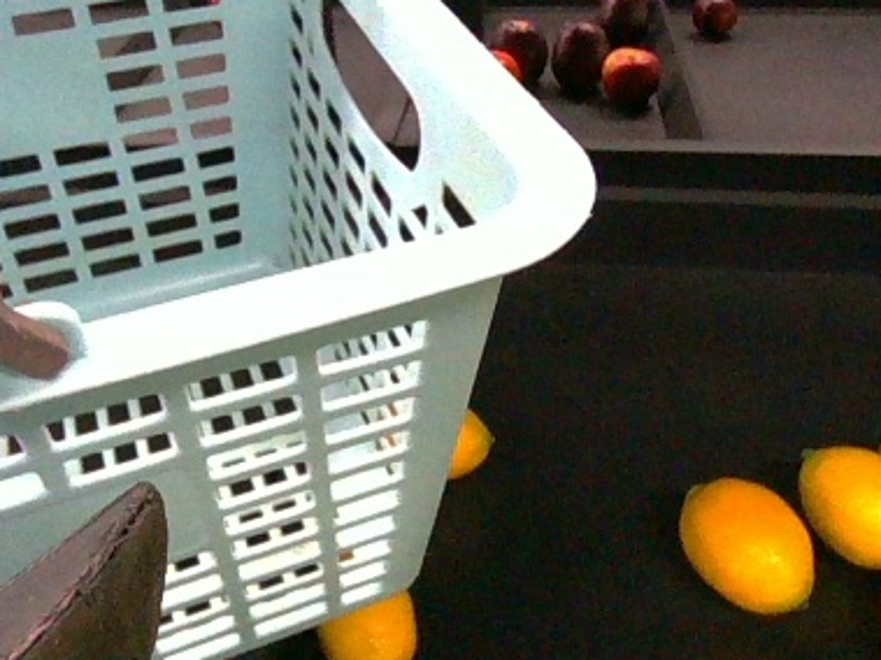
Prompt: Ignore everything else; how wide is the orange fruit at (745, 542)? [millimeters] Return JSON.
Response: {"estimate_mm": 92}

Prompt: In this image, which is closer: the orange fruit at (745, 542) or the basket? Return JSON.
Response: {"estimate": "basket"}

